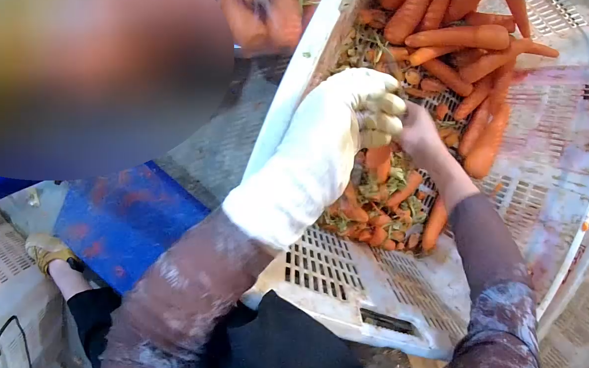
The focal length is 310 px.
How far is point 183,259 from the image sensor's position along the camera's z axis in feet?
0.725

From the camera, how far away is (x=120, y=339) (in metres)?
0.204

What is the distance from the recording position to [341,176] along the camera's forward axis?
231 mm

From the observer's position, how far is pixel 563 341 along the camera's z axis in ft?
1.776

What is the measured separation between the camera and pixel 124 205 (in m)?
0.549

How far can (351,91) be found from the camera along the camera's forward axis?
0.224m

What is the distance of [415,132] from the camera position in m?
0.413

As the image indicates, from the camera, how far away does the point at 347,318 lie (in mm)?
318

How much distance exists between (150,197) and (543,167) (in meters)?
0.747

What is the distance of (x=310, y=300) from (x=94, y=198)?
52.6 centimetres

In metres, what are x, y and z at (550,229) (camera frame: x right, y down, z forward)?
(0.416, 0.054, 0.363)

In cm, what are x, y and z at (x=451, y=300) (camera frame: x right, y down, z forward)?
(29.9, 21.3, 49.3)

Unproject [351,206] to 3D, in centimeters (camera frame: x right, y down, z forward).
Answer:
(10.5, 4.2, 55.6)

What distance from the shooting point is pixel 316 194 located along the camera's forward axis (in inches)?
8.82
